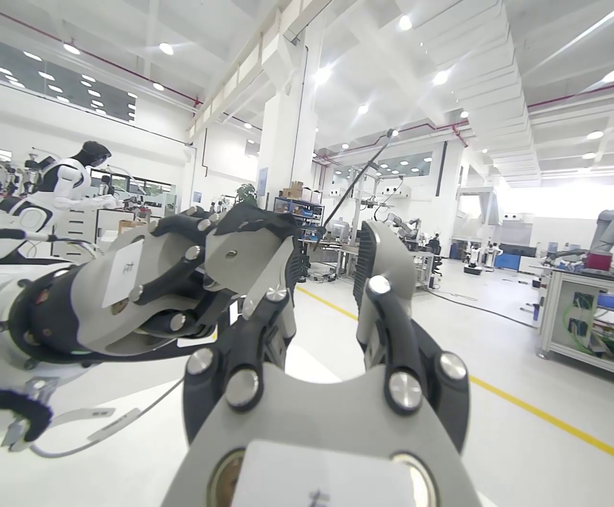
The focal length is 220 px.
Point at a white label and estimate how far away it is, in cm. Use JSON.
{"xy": [316, 480], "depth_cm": 4.3}
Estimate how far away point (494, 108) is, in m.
5.01
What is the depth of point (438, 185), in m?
6.65
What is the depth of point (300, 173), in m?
5.20
